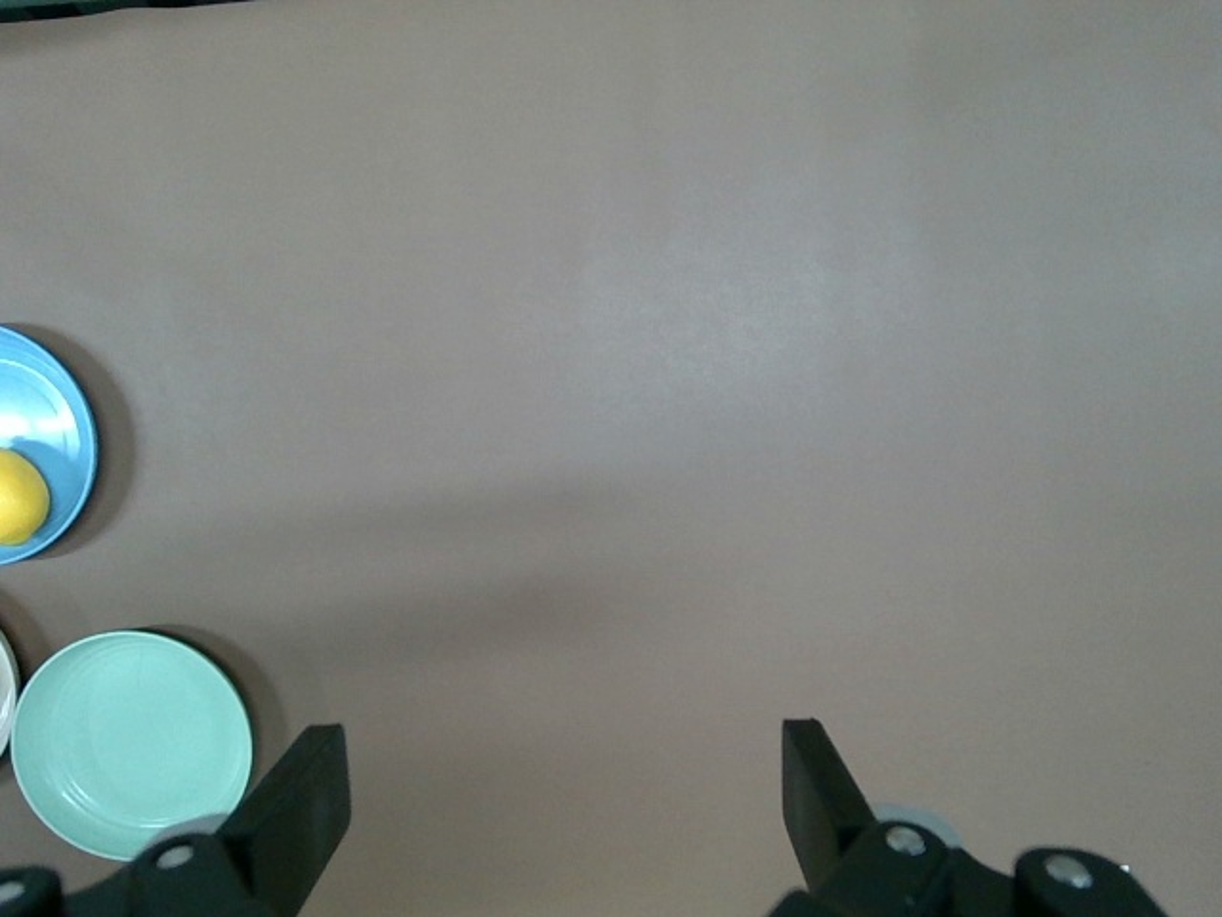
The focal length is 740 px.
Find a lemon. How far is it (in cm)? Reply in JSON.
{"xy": [14, 497], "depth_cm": 57.6}
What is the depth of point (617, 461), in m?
0.615
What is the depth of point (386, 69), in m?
0.583
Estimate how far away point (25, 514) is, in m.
0.583
